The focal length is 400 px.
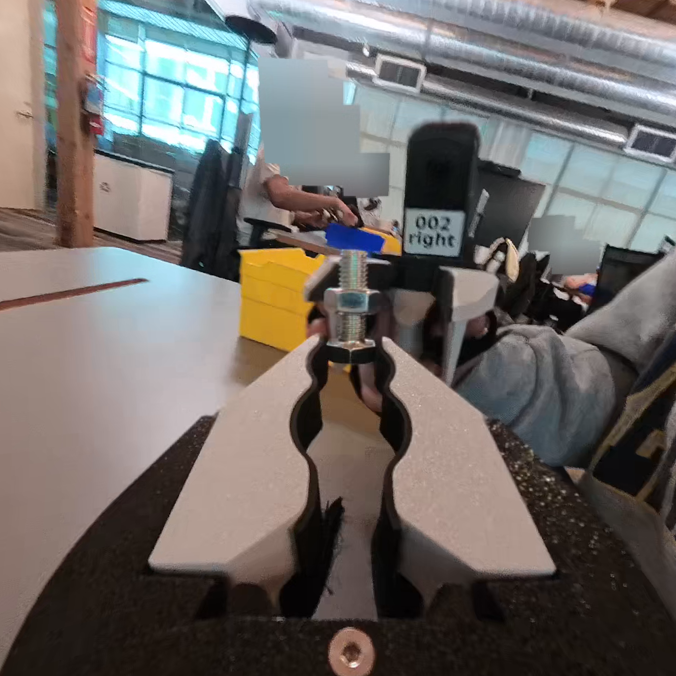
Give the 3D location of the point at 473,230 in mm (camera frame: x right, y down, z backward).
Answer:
(1541, -1168, -4607)

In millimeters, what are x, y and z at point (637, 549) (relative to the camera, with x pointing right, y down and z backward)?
(213, 151, -259)

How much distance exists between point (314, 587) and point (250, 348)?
1.063 ft

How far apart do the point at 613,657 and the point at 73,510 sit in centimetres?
23.3

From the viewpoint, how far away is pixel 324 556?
0.205 metres

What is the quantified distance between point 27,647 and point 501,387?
13.51 inches

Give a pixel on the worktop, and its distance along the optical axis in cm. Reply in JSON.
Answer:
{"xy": [29, 393], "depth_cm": 28.4}

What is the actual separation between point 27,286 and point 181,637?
1.843 feet

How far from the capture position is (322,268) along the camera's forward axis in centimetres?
16.8

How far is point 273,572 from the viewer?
0.215 ft

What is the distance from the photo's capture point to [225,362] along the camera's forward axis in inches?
16.54

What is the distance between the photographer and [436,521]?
67mm

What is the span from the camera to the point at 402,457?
0.267 ft

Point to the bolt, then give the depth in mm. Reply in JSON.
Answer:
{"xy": [353, 328], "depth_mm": 133}

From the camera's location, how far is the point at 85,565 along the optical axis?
0.198 ft

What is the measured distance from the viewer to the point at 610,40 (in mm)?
3930
